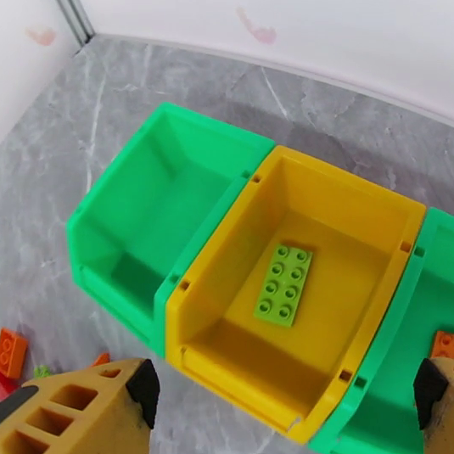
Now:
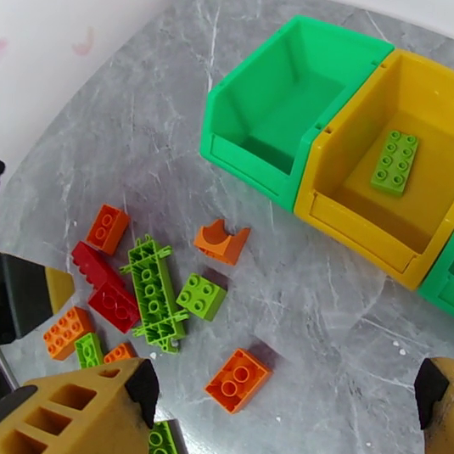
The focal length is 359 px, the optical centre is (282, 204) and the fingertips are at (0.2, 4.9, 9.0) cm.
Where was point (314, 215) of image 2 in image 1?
[187, 367]
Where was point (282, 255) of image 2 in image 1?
[167, 393]
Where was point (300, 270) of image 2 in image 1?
[188, 410]
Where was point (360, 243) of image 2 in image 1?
[239, 400]
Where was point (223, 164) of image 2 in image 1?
[95, 298]
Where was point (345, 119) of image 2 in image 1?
[207, 263]
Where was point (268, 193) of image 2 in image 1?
[139, 337]
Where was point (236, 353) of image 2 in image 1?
out of view
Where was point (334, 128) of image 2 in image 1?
[192, 279]
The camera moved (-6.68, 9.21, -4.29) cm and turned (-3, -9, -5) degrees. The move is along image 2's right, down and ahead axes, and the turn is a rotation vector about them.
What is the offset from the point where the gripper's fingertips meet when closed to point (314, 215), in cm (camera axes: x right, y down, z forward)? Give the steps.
In image 1: (187, 367)
Lens distortion: too large to triangulate
Depth ≈ 28.9 cm
Right of the camera = (x − centre x) × depth ÷ focal length = (314 − 282) × 28.9 ÷ 359 = 2.6 cm
Down from the camera = (y − centre y) × depth ÷ focal length = (215 − 204) × 28.9 ÷ 359 = 0.9 cm
Offset = (right, down, depth) − fingertips = (2.6, 0.9, 28.9) − (0.2, 4.9, 9.0) = (2.4, -4.0, 19.9) cm
Would closing now pinch that exact spot? no
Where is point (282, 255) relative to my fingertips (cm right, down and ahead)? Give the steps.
In image 1: (167, 393)
Lens distortion: too large to triangulate
Depth ≈ 31.9 cm
Right of the camera = (x − centre x) × depth ÷ focal length = (282 − 282) × 31.9 ÷ 359 = 0.0 cm
Down from the camera = (y − centre y) × depth ÷ focal length = (255 − 204) × 31.9 ÷ 359 = 4.5 cm
Offset = (right, down, depth) − fingertips = (0.0, 4.5, 31.9) − (0.2, 4.9, 9.0) = (-0.2, -0.4, 22.9) cm
Would closing now pinch that exact spot? no
